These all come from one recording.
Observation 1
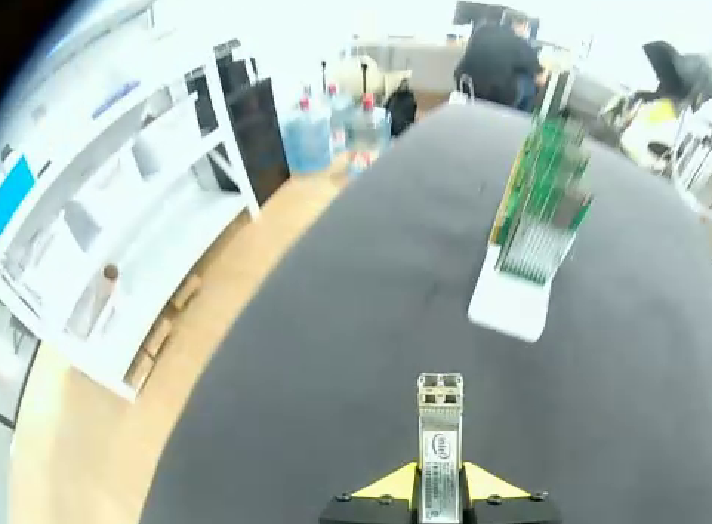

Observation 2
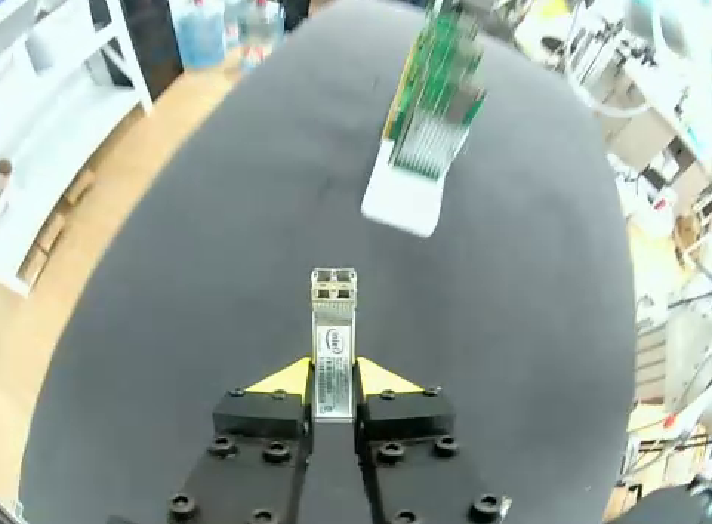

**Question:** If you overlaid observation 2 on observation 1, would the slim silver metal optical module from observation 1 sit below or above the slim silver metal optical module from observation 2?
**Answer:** Below

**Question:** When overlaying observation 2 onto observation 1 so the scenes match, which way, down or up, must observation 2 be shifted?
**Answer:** Down

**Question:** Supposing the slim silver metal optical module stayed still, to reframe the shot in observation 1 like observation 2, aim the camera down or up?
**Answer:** Down

